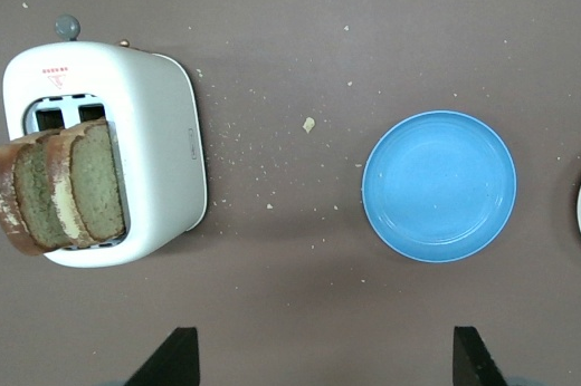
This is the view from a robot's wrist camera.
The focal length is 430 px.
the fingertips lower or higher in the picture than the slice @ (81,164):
lower
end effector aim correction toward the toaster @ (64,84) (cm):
left by 26, up by 12
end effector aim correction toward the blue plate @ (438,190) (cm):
right by 12, up by 0
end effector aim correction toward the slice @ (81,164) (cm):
left by 22, up by 5
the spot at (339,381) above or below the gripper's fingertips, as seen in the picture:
below
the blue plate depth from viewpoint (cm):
58
